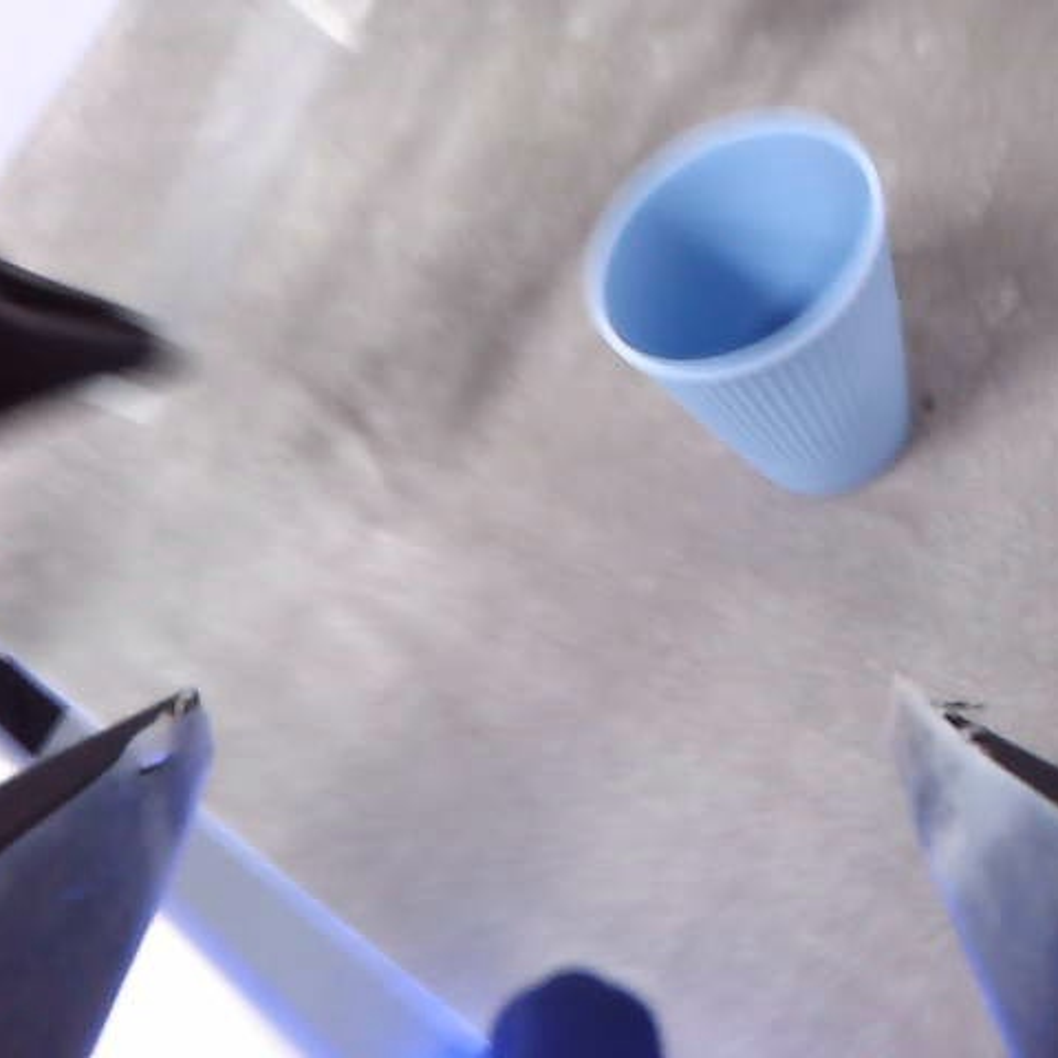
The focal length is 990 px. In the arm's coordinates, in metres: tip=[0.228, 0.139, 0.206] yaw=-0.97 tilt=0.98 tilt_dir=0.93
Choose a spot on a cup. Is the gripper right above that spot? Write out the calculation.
Cup: at (763, 298)
Spot straight below the gripper: (849, 929)
Error right in the picture ≈ 0.008 m (measured parallel to the ground, though from here the point appears left of the landing spot)
Error up in the picture ≈ 0.194 m
Picture right, in the arm's axes = (cos(yaw), sin(yaw)) = (cos(-0.97), sin(-0.97)) = (0.565, -0.825)
Picture up, in the arm's axes = (-sin(yaw), cos(yaw)) = (0.825, 0.565)
Move = error right · picture right + error up · picture up = 0.008 · (0.565, -0.825) + 0.194 · (0.825, 0.565) = (0.165, 0.103) m
Goal = tip + move = (0.228, 0.139) + (0.165, 0.103) = (0.393, 0.242) m
Distance to move = √(0.165² + 0.103²) = 0.195 m
Lined up (within 0.02 m)? 0.195 ≥ 0.02, so no
